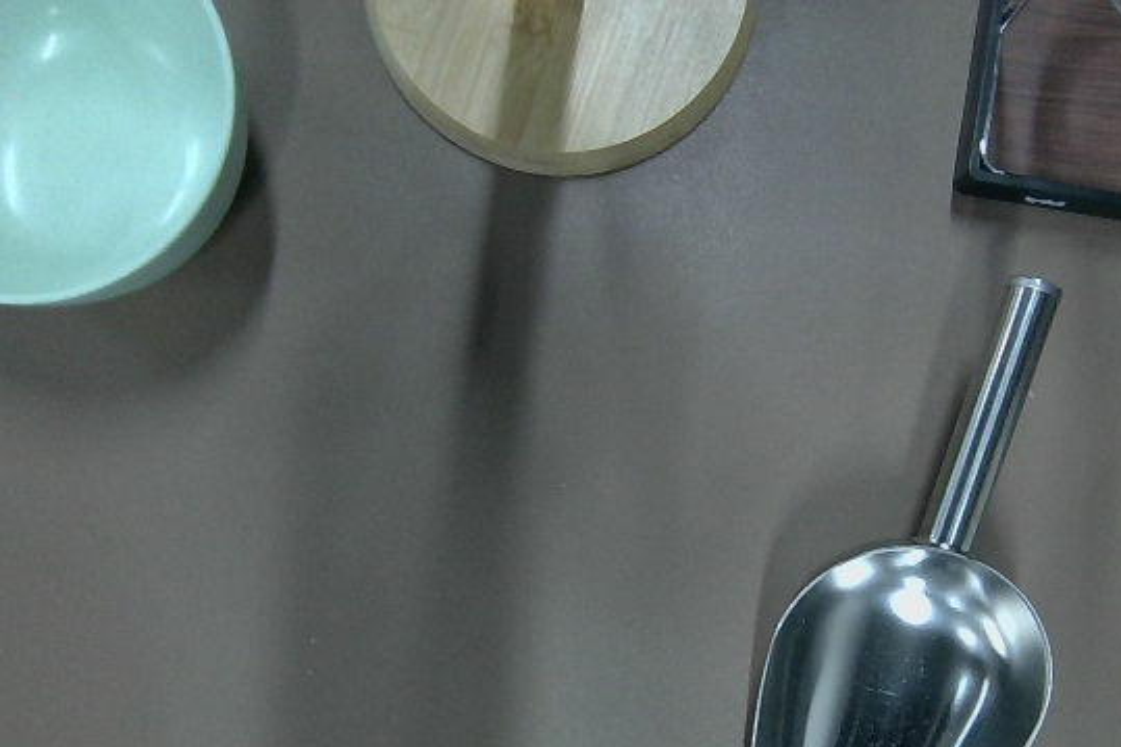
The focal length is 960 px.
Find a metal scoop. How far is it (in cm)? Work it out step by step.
Position in the image: (903, 696)
Opposite edges: (851, 559), (1050, 658)
Span in pixels = sqrt((1050 - 851)^2 + (658 - 559)^2) = 222 px
Actual span ≈ 7.5 cm
Depth = focal length * actual span / span in pixels = 960 * 7.5 / 222 = 32.4 cm
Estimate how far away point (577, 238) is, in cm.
36.7
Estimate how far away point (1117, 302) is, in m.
0.373
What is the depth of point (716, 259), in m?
0.369
